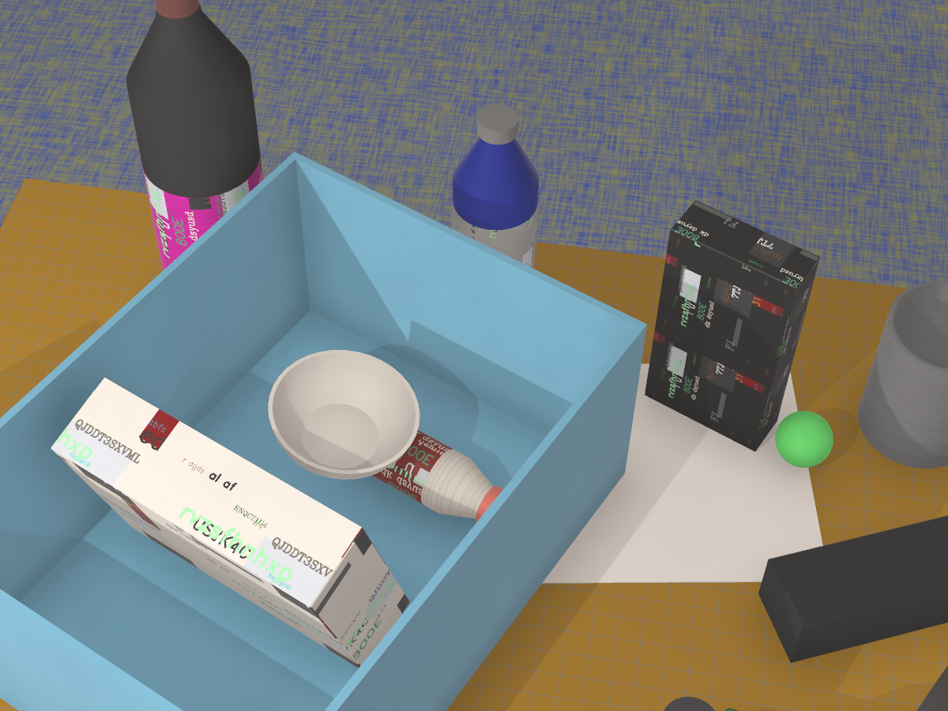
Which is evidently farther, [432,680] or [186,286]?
[186,286]

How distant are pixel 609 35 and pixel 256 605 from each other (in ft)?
6.047

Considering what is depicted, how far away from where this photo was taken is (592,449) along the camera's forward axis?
109.1 centimetres

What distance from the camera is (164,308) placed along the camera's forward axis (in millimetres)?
1106

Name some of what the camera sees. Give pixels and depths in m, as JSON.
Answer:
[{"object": "bowl", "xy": [343, 414], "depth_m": 1.160}, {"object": "box", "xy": [235, 521], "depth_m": 0.979}]

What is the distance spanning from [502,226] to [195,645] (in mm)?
377

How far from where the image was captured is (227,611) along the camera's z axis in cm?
111.2

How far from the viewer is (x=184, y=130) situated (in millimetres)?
1113

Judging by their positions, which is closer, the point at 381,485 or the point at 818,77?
the point at 381,485

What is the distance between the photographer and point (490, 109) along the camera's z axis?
3.787ft

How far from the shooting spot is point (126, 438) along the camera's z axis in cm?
101.5

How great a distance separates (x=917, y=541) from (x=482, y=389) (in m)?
0.341

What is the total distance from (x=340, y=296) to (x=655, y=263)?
0.275m

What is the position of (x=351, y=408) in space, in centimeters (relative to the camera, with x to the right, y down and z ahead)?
(-9.0, 3.9, 116.4)

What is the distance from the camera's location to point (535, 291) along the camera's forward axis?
3.629 feet

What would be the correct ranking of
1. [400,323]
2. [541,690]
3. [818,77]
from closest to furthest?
[541,690] < [400,323] < [818,77]

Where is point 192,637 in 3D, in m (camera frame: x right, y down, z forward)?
(-0.195, 0.195, 1.098)

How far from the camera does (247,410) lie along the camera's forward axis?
1.228 m
